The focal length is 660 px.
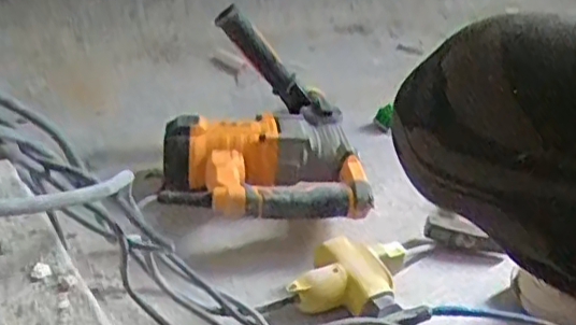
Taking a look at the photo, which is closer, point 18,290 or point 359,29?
point 18,290

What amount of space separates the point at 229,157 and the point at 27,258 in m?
0.467

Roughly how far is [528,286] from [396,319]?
0.162 metres

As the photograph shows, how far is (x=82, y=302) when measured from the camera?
28.1 cm

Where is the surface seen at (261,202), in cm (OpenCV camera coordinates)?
(-2.8, 4.2, 69.4)

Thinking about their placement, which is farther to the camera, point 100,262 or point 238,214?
point 238,214

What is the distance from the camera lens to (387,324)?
0.623 metres

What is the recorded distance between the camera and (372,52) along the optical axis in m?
1.423

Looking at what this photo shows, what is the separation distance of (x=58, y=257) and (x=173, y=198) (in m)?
0.395

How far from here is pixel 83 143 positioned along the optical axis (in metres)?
0.843

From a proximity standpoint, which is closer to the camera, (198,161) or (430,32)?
(198,161)

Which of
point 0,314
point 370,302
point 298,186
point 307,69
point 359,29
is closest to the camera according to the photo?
point 0,314

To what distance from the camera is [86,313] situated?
0.277 metres

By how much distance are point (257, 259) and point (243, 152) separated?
132 mm

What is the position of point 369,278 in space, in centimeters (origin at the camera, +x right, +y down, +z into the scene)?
(8.0, 11.4, 64.5)

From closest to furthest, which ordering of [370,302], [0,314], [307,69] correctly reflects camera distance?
[0,314] < [370,302] < [307,69]

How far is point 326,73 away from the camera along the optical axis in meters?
1.298

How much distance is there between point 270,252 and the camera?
2.432 ft

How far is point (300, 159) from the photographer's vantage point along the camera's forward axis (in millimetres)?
783

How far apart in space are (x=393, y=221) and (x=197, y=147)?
25.7 centimetres

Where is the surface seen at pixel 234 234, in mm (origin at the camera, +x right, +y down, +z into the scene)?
(-61, 81, 752)

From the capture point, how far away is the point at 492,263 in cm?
75.8

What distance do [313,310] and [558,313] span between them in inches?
9.65
